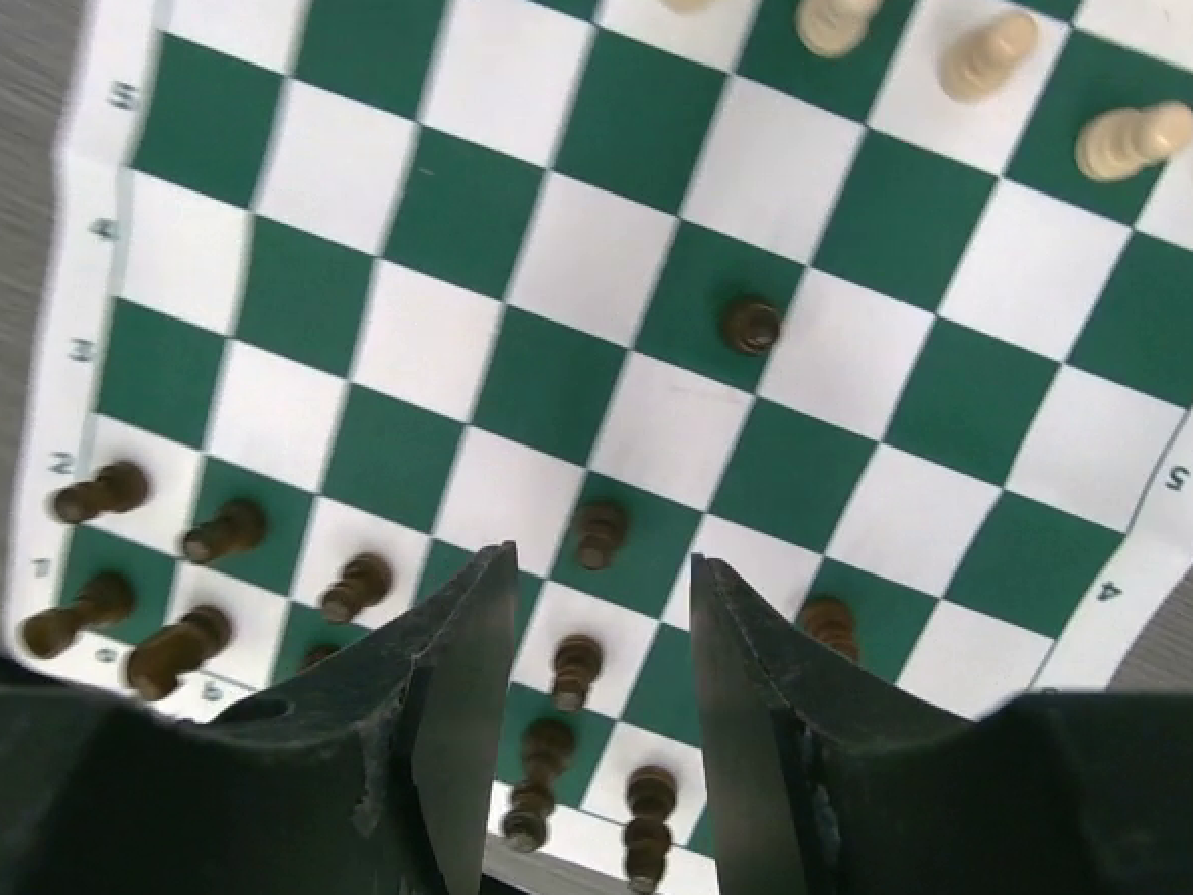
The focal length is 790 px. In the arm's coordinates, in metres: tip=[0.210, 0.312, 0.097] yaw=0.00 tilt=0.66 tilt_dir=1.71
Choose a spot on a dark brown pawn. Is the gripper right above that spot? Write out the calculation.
Dark brown pawn: pixel (107, 601)
Going straight down, the gripper lands at: (635, 481)
Gap right in the image ≈ -0.164 m
Gap up in the image ≈ -0.041 m
Image right, in the arm's axes = (cos(yaw), sin(yaw)) = (cos(0.00), sin(0.00)) = (1.000, 0.000)
Image up, in the arm's axes = (-sin(yaw), cos(yaw)) = (0.000, 1.000)
Move = gap right × image right + gap up × image up = -0.164 × (1.000, 0.000) + (-0.041) × (0.000, 1.000) = (-0.164, -0.041) m
Goal = tip + move = (0.210, 0.312) + (-0.164, -0.041) = (0.046, 0.271) m
Length of the move = √((-0.164)² + (-0.041)²) = 0.169 m
Lined up (within 0.02 m)? 0.169 ≥ 0.02, so no
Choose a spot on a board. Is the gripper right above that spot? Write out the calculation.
Board: pixel (398, 261)
Going straight down, the gripper lands at: (635, 481)
Gap right in the image ≈ -0.066 m
Gap up in the image ≈ 0.061 m
Image right, in the arm's axes = (cos(yaw), sin(yaw)) = (cos(0.00), sin(0.00)) = (1.000, 0.000)
Image up, in the arm's axes = (-sin(yaw), cos(yaw)) = (0.000, 1.000)
Move = gap right × image right + gap up × image up = -0.066 × (1.000, 0.000) + 0.061 × (0.000, 1.000) = (-0.066, 0.061) m
Goal = tip + move = (0.210, 0.312) + (-0.066, 0.061) = (0.144, 0.373) m
Length of the move = √((-0.066)² + 0.061²) = 0.090 m
Lined up (within 0.02 m)? 0.090 ≥ 0.02, so no
